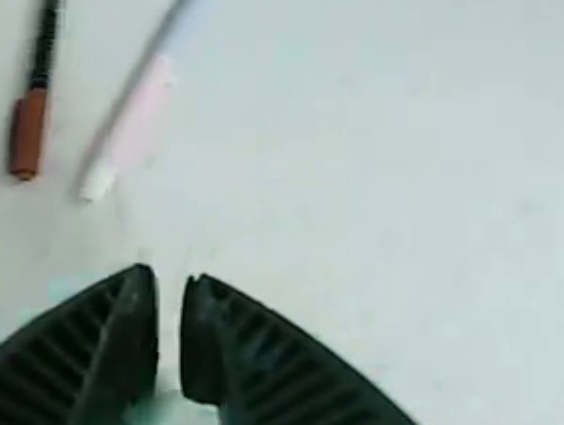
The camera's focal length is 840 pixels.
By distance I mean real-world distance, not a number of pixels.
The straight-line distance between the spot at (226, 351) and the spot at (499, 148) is 275 mm.
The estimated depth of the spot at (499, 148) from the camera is 369 mm.
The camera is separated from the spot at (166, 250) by 331 mm.
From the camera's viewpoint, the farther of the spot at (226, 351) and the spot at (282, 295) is the spot at (282, 295).
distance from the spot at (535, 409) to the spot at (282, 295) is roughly 108 mm
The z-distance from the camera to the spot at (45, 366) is 111 mm.
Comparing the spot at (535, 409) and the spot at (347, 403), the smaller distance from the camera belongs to the spot at (347, 403).
